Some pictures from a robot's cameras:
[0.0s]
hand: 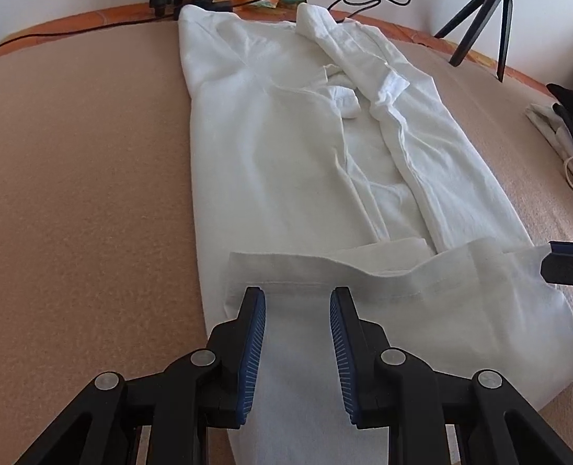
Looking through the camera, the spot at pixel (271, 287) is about 5 inches away.
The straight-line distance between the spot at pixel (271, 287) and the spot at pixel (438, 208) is 4 inches.
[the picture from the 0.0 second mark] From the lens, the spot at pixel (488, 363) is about 5 inches away.
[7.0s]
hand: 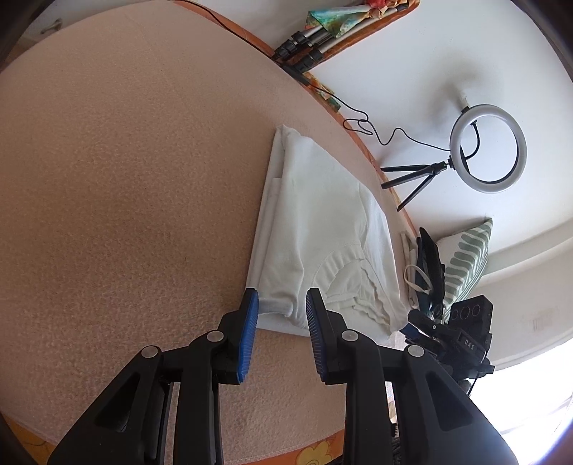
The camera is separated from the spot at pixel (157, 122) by 5 inches.
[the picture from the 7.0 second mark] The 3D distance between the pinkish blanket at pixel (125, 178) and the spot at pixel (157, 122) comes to 2 inches.
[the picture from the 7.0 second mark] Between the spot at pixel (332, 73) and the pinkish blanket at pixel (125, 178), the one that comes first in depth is the pinkish blanket at pixel (125, 178).
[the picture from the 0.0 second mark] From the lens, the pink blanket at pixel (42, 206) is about 6 inches away.
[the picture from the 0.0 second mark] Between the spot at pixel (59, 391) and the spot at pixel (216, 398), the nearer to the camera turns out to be the spot at pixel (216, 398).
